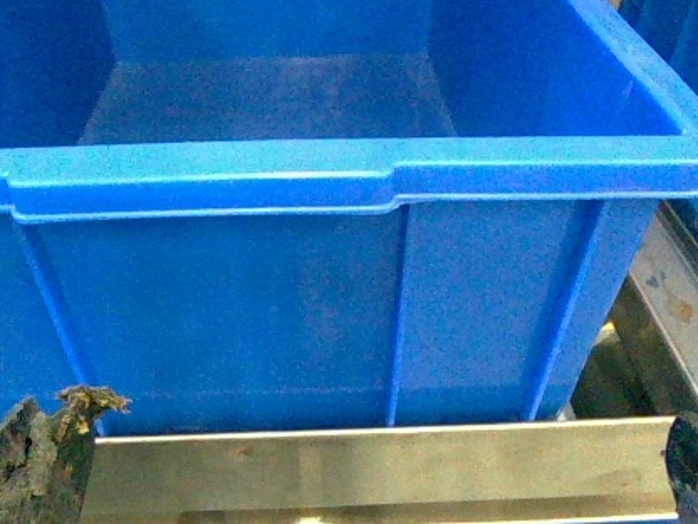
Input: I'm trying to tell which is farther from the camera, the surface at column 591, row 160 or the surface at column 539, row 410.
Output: the surface at column 539, row 410
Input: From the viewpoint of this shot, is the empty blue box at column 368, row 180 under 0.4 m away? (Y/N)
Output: Y
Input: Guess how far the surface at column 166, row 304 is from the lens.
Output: roughly 0.254 m
